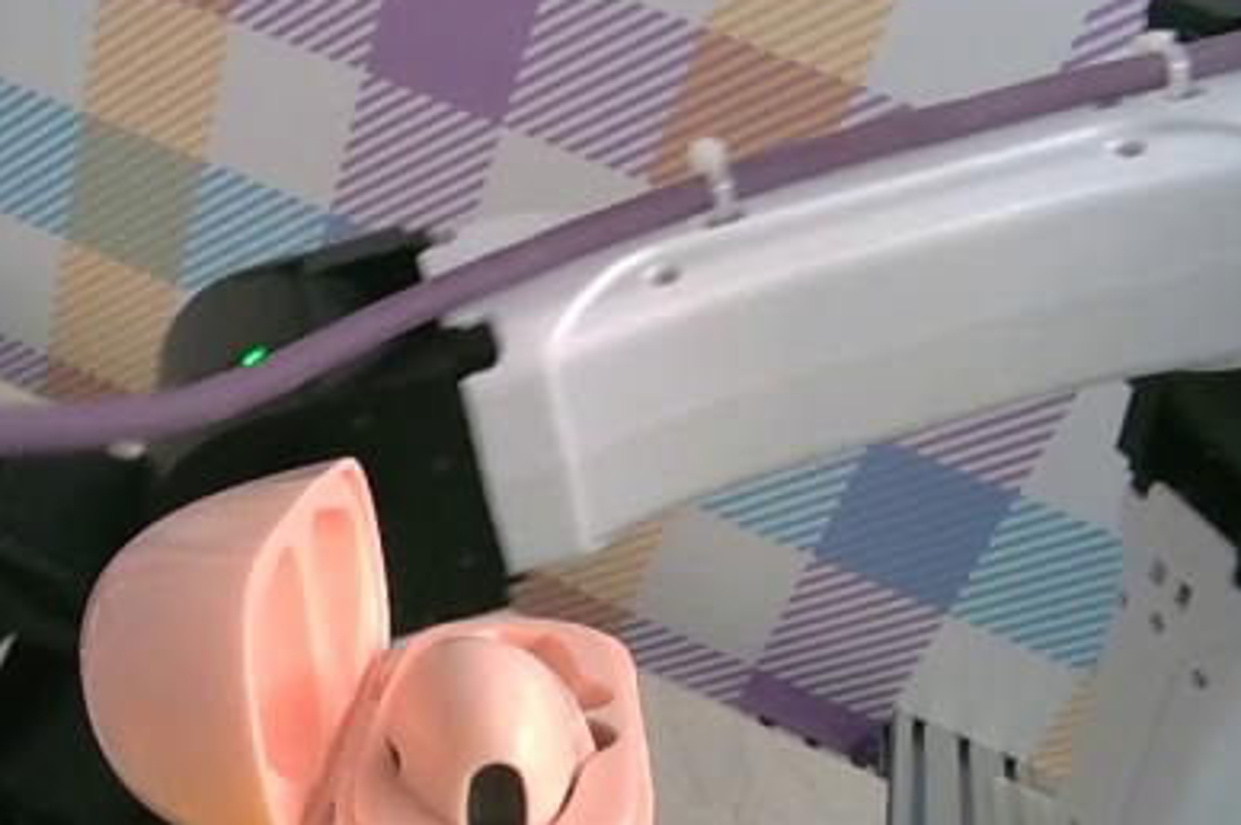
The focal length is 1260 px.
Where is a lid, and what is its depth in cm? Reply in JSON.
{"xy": [235, 628], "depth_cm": 7.8}
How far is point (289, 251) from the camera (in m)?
0.793
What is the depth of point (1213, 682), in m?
0.325
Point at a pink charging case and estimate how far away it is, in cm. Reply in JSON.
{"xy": [468, 765], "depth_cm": 7.4}
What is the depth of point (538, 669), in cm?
8.1
